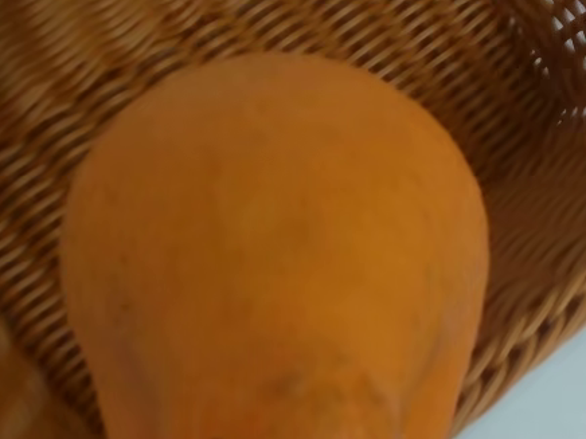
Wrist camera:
the spot at column 574, row 266 depth value - 25.4 centimetres
the spot at column 508, row 436 depth value - 31.9 centimetres
the spot at column 501, row 281 depth value - 26.7 centimetres
the spot at column 549, row 348 depth value - 23.9 centimetres
